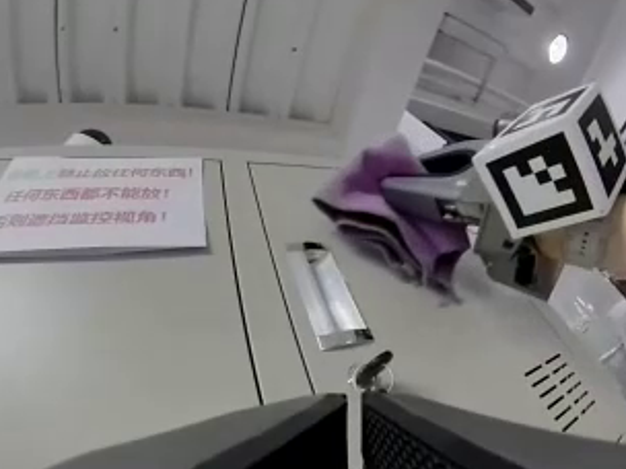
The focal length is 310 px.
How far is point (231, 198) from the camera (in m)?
0.298
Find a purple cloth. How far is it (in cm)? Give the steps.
Location: (423, 251)
Edge pixels: (352, 162), (452, 272)
Apparent size = √((452 − 352)² + (272 − 162)²) = 149 px
Real size ≈ 14.1 cm
Depth = focal length × real size ÷ apparent size = 310 × 14.1 ÷ 149 = 29.3 cm
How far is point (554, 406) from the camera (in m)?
0.217
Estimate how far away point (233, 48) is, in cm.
114.8
